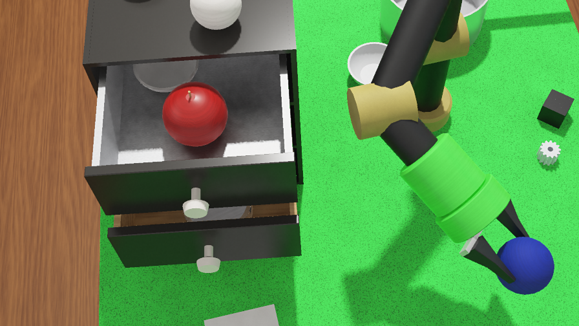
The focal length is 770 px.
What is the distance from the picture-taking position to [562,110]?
44.18 inches

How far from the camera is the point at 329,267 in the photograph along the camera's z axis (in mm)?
1052

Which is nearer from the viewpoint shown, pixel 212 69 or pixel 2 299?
pixel 212 69

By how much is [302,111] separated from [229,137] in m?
0.289

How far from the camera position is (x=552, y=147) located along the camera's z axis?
110.6 centimetres

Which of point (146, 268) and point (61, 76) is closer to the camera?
point (146, 268)

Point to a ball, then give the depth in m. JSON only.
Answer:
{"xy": [526, 264], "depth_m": 0.864}

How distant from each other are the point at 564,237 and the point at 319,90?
42.0 centimetres

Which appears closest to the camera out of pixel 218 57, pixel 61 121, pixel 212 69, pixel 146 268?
pixel 218 57

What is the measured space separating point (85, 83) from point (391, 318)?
1428mm

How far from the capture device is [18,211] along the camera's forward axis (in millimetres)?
1980

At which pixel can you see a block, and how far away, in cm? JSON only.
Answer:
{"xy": [555, 108], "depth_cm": 112.4}

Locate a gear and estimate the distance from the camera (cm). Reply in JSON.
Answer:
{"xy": [548, 152], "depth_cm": 110.2}

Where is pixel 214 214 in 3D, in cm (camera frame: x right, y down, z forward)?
(-9.1, 6.2, 93.6)

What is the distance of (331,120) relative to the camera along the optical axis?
1.172m

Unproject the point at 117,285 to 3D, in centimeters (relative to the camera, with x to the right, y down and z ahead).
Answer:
(-23.5, 16.7, 105.2)

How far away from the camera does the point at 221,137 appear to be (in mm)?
912

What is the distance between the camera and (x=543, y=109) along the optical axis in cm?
113.4

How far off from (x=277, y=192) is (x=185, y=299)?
0.278 m

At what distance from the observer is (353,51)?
47.08 inches
